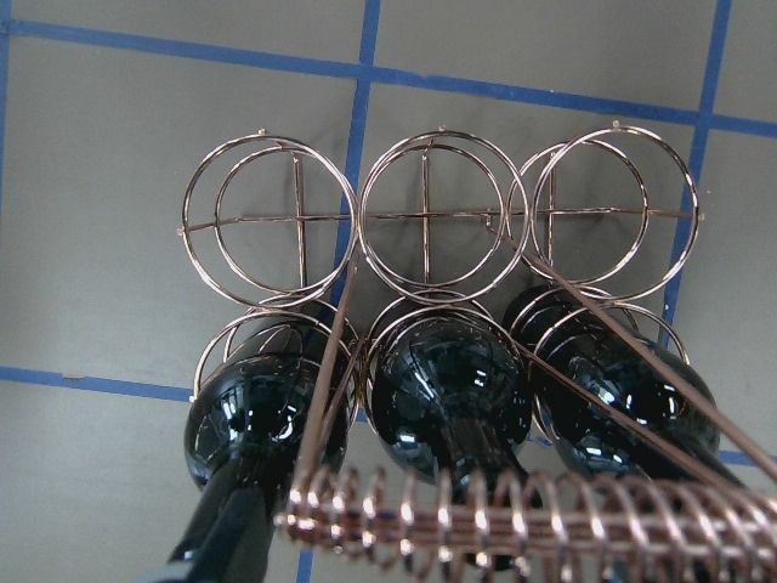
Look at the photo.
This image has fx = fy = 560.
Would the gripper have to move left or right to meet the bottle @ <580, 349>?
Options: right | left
right
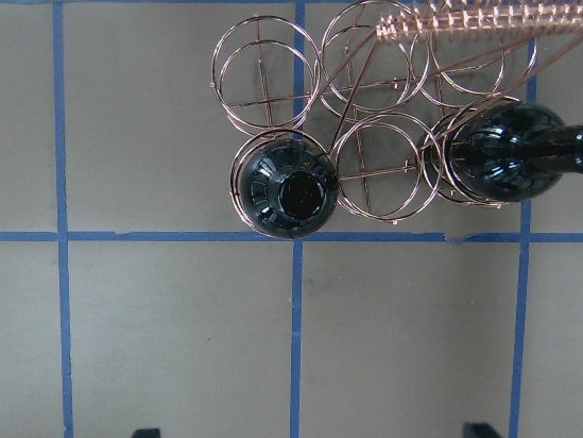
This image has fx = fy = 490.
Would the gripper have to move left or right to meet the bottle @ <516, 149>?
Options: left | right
right
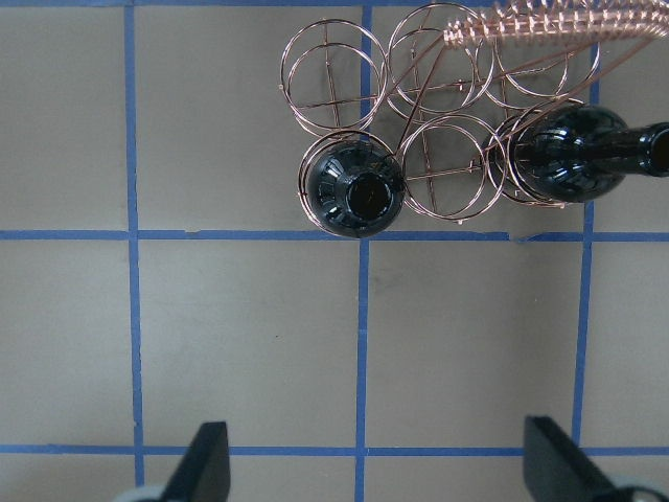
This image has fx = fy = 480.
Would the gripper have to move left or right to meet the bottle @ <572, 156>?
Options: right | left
right
